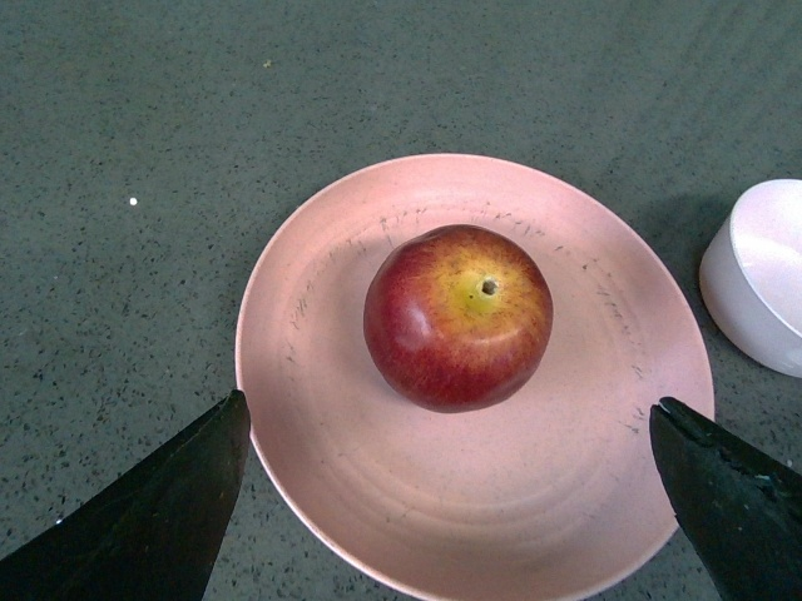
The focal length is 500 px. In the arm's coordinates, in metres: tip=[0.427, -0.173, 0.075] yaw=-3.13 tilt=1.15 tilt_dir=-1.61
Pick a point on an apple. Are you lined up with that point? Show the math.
Apple: pixel (458, 301)
Where the gripper would land if lowered straight down: (378, 532)
Offset right in the picture ≈ 0.019 m
Offset up in the picture ≈ 0.069 m
Picture right, in the arm's axes = (cos(yaw), sin(yaw)) = (cos(-3.13), sin(-3.13)) = (-1.000, -0.012)
Picture up, in the arm's axes = (-sin(yaw), cos(yaw)) = (0.012, -1.000)
Move = offset right × picture right + offset up × picture up = 0.019 × (-1.000, -0.012) + 0.069 × (0.012, -1.000) = (-0.018, -0.069) m
Goal = tip + move = (0.427, -0.173) + (-0.018, -0.069) = (0.409, -0.242) m
Distance to move = √((-0.018)² + (-0.069)²) = 0.071 m
Lined up (within 0.02 m)? 0.071 ≥ 0.02, so no
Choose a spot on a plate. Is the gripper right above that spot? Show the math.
Plate: pixel (528, 497)
Where the gripper would land if lowered straight down: (378, 532)
Offset right in the picture ≈ 0.065 m
Offset up in the picture ≈ 0.018 m
Picture right, in the arm's axes = (cos(yaw), sin(yaw)) = (cos(-3.13), sin(-3.13)) = (-1.000, -0.012)
Picture up, in the arm's axes = (-sin(yaw), cos(yaw)) = (0.012, -1.000)
Move = offset right × picture right + offset up × picture up = 0.065 × (-1.000, -0.012) + 0.018 × (0.012, -1.000) = (-0.065, -0.019) m
Goal = tip + move = (0.427, -0.173) + (-0.065, -0.019) = (0.362, -0.192) m
Distance to move = √((-0.065)² + (-0.019)²) = 0.068 m
Lined up (within 0.02 m)? 0.068 ≥ 0.02, so no
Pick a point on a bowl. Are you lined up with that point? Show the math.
Bowl: pixel (770, 234)
Where the gripper would land if lowered straight down: (378, 532)
Offset right in the picture ≈ 0.229 m
Offset up in the picture ≈ 0.172 m
Picture right, in the arm's axes = (cos(yaw), sin(yaw)) = (cos(-3.13), sin(-3.13)) = (-1.000, -0.012)
Picture up, in the arm's axes = (-sin(yaw), cos(yaw)) = (0.012, -1.000)
Move = offset right × picture right + offset up × picture up = 0.229 × (-1.000, -0.012) + 0.172 × (0.012, -1.000) = (-0.227, -0.175) m
Goal = tip + move = (0.427, -0.173) + (-0.227, -0.175) = (0.200, -0.348) m
Distance to move = √((-0.227)² + (-0.175)²) = 0.287 m
Lined up (within 0.02 m)? 0.287 ≥ 0.02, so no
